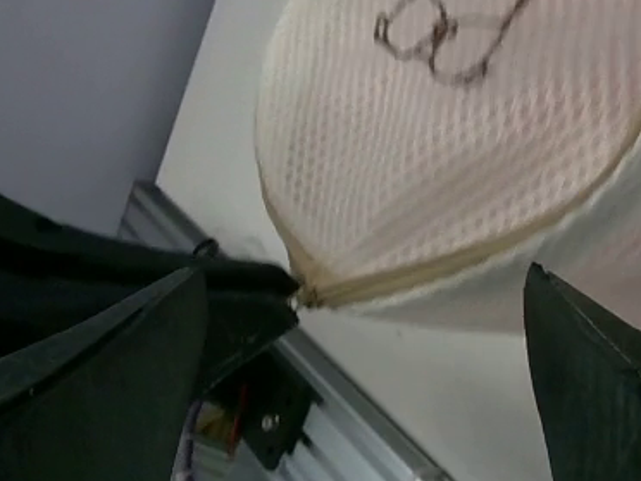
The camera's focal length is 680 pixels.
**Question:** L/R offset to the laundry bag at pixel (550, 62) from the tips?
Options: 1.9 inches to the right | 1.9 inches to the left
**Answer:** 1.9 inches to the right

**Question:** How much more forward travel do the fingers need to be level with the laundry bag?
Options: 2.3 inches | 1.5 inches | 3.5 inches | 1.0 inches
**Answer:** 2.3 inches

